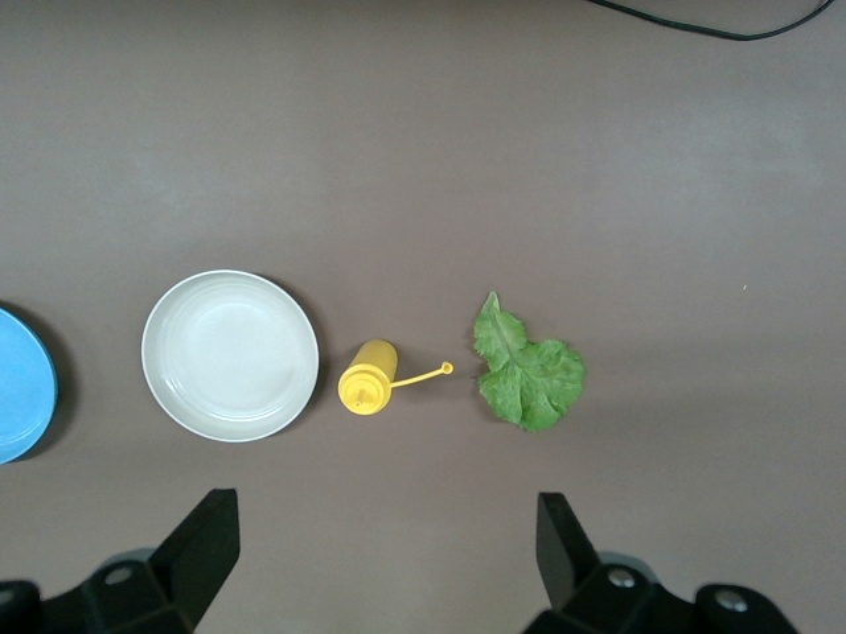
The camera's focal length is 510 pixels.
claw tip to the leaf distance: 44.6 centimetres.
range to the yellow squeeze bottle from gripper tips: 29.0 centimetres.
